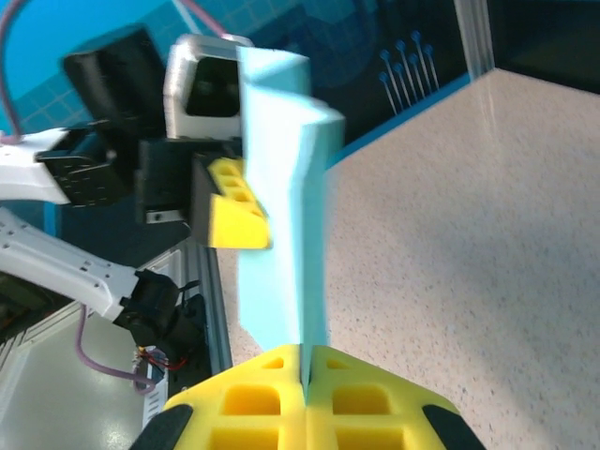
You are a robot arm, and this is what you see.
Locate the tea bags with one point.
No tea bags in view, so I can't say.
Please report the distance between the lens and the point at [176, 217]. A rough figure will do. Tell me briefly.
Maybe 27cm.
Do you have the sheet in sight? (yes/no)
Yes
